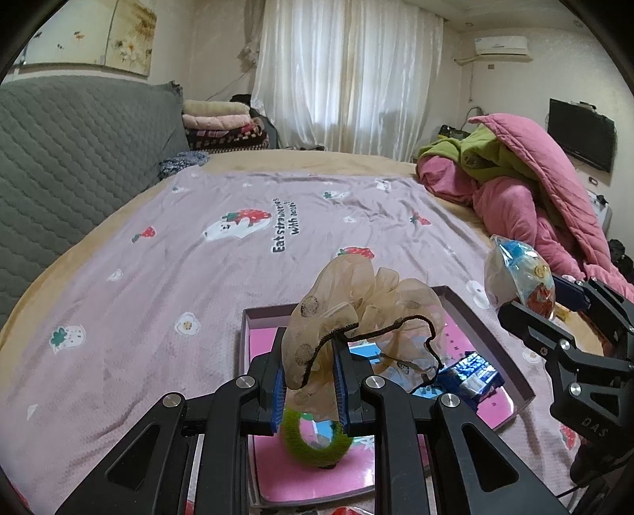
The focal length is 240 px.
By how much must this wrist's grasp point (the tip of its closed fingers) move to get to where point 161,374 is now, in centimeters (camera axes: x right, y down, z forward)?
(-16.9, 8.0, 8.7)

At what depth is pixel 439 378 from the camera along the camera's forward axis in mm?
229

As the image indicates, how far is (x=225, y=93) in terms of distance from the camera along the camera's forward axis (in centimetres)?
193.6

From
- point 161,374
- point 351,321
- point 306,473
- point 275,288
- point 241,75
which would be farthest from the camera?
point 241,75

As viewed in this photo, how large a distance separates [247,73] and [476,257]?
2.69 m

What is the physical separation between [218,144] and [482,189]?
1673mm

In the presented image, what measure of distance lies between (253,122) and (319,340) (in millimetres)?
1974

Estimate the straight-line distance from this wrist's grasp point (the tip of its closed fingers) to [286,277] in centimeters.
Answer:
26.3

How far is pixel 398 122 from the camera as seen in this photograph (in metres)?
2.40

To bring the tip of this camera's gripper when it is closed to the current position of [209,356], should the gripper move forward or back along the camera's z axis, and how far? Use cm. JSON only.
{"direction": "forward", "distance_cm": 12.1}

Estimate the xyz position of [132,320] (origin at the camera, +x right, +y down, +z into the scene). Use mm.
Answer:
(-251, 68, 268)

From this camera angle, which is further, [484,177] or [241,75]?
[241,75]

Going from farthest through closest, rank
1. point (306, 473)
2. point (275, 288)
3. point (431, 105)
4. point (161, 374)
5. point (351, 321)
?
point (431, 105) > point (275, 288) > point (161, 374) > point (306, 473) > point (351, 321)

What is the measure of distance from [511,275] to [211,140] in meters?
1.88

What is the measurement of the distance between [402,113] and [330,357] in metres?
3.13

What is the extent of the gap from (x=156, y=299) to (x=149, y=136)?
1.07 m

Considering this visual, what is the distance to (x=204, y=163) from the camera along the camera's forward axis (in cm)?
117.1

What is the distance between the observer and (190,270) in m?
0.37

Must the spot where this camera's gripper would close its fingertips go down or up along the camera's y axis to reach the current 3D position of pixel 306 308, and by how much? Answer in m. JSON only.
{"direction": "up", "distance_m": 0.020}

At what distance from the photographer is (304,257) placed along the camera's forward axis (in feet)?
1.44

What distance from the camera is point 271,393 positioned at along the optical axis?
0.07 m

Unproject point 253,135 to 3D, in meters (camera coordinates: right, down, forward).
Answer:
(-0.447, -1.017, 1.587)

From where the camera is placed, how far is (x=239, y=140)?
155.8 centimetres

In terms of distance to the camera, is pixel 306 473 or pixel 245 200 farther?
pixel 245 200

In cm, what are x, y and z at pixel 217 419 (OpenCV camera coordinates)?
(-2.8, 4.3, 5.7)

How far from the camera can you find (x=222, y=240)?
1.497 feet

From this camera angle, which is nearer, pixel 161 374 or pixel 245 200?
pixel 161 374
